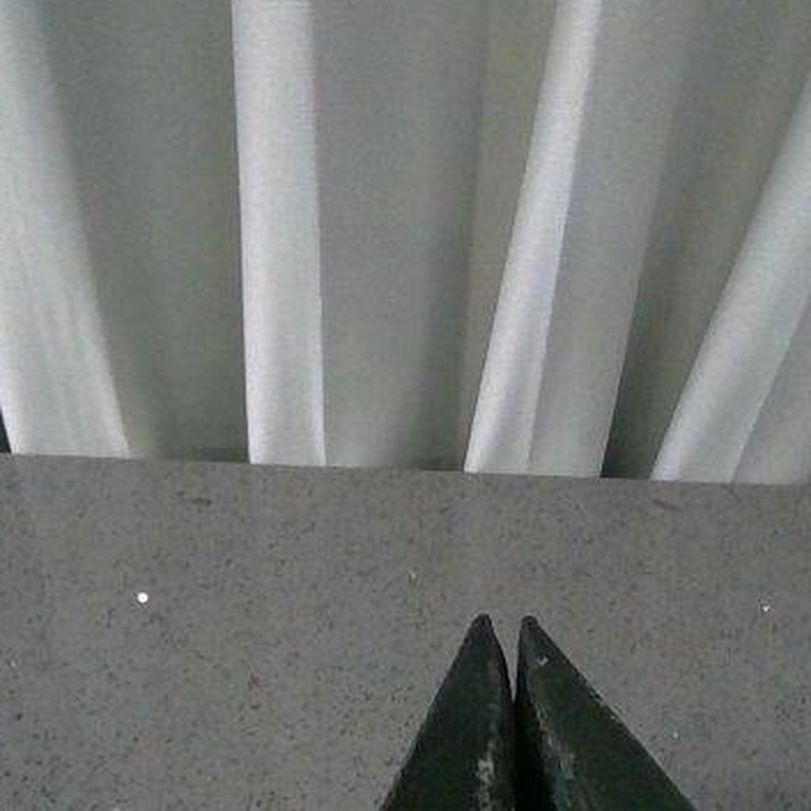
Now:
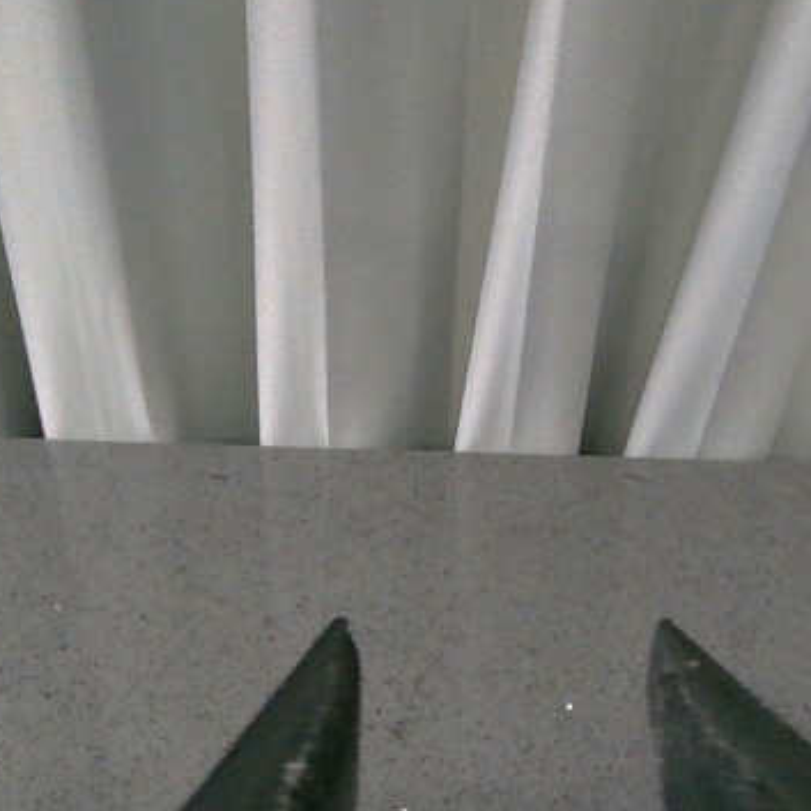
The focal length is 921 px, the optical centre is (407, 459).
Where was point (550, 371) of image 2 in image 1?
[573, 387]
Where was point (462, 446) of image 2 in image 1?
[473, 466]
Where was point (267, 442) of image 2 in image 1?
[257, 459]
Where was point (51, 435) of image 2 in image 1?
[17, 448]
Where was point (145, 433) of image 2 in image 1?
[122, 446]
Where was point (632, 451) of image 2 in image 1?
[662, 472]
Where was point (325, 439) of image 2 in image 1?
[320, 456]
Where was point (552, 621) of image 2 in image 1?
hidden
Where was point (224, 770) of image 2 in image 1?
on the gripper
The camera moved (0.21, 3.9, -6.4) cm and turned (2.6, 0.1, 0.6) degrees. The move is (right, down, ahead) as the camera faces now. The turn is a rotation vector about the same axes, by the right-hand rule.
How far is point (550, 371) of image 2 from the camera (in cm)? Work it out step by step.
Same point in image 1: (573, 387)
Lens distortion: small
With the camera's turn undone = (573, 387) rotated by (-2.6, -0.1, -0.6) degrees = (570, 427)
Parallax in y = 427 - 371 = 56 px
Pixels from centre = 427 - 459 = -32 px
Depth = (focal length × move down - pixels from centre × move ahead) / parallax = (921 × 3.9 - (-32) × (-6.4)) / 56 = (3591.9 - 204.8) / 56 = 3387.1 / 56 = 60.5 cm
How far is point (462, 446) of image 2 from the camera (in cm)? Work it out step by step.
Same point in image 1: (473, 466)
Lens distortion: small
With the camera's turn undone = (473, 466) rotated by (-2.6, -0.1, -0.6) degrees = (472, 507)
Parallax in y = 507 - 446 = 61 px
Pixels from centre = 507 - 459 = 48 px
Depth = (focal length × move down - pixels from centre × move ahead) / parallax = (921 × 3.9 - 48 × (-6.4)) / 61 = (3591.9 - (-307.2)) / 61 = 3899.1 / 61 = 63.9 cm
